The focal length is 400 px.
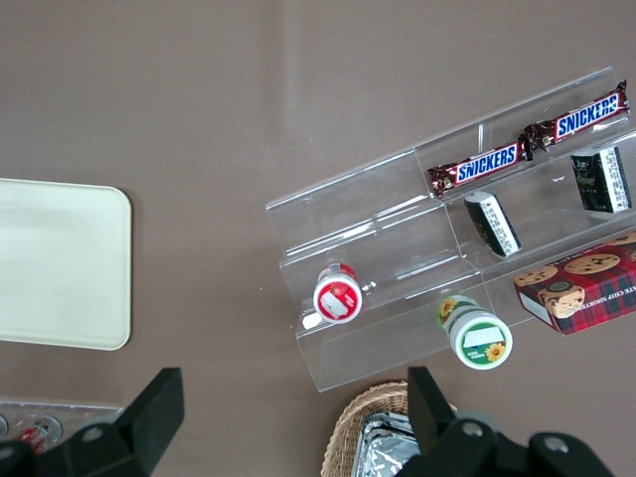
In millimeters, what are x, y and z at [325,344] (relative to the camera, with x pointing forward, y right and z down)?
(579, 2, 160)

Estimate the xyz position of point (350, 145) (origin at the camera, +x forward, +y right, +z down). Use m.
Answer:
(0.563, 0.037, -0.129)

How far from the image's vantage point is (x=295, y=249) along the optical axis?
0.585 meters

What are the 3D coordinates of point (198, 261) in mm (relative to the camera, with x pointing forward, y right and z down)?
(598, -191, 40)

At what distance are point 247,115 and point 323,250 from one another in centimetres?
22.2

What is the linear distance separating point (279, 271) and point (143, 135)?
0.921 feet

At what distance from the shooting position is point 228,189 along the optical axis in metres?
0.580

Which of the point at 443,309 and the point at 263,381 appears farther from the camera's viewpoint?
the point at 263,381

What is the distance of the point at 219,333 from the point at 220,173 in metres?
0.246

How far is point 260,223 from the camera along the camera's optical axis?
1.921 ft

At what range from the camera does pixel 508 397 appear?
607 millimetres

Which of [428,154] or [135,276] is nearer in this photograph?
[428,154]

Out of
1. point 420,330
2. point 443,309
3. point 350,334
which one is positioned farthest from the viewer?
point 350,334

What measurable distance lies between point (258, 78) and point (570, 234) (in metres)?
0.483

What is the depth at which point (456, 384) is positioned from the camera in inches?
24.04

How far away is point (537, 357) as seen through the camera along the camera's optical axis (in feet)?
1.940

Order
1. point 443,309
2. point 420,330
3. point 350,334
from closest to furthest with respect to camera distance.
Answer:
1. point 443,309
2. point 420,330
3. point 350,334

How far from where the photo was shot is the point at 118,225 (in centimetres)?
59.6

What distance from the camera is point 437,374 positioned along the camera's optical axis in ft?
1.999

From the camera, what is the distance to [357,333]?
1.899 ft

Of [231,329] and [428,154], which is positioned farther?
[231,329]

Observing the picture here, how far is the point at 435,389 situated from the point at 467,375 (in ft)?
1.791

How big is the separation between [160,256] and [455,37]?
1.726ft
